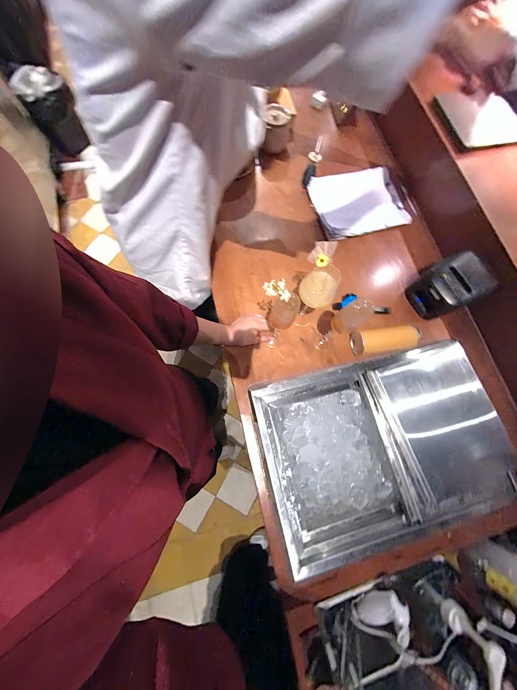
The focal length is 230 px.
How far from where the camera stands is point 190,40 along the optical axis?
21.7 cm

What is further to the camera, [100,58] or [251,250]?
[251,250]

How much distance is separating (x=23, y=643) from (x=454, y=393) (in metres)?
0.893

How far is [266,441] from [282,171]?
890mm

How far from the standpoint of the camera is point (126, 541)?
213 millimetres

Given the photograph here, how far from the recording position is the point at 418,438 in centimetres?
61.9

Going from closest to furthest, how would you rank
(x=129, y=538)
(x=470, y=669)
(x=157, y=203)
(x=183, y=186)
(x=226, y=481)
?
(x=129, y=538)
(x=183, y=186)
(x=157, y=203)
(x=470, y=669)
(x=226, y=481)

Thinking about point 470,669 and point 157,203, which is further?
point 470,669

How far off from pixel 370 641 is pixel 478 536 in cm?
35.9

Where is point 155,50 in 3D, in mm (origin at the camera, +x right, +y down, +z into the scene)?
(-106, -304, 239)

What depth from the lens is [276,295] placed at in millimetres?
440

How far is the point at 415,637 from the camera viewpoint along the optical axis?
1.904 ft

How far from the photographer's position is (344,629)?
543mm

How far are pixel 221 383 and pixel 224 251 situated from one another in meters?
0.916

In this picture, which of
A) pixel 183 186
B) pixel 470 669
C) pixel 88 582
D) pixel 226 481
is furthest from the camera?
pixel 226 481

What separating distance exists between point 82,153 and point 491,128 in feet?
7.777

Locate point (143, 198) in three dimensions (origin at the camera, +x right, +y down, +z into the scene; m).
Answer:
(-0.228, -0.290, 0.462)

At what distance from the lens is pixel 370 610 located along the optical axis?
51.0 centimetres

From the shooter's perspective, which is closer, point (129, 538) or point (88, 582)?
point (88, 582)

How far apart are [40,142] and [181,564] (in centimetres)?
273.2

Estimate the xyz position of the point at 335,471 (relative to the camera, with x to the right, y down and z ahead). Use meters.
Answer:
(0.226, 0.371, 0.682)

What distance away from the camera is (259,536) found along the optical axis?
1250mm

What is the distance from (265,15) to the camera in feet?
0.603
